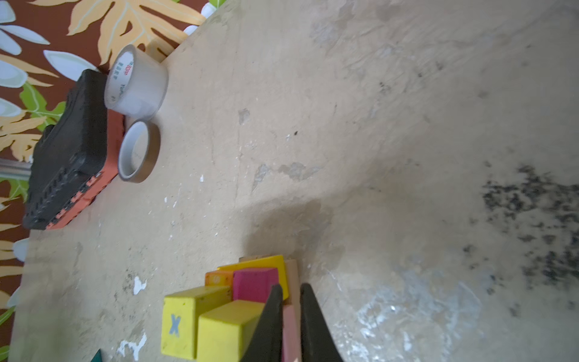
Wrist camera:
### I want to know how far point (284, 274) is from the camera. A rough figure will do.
14 cm

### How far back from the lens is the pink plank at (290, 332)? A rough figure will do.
14 cm

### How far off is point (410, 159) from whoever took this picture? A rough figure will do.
14 cm

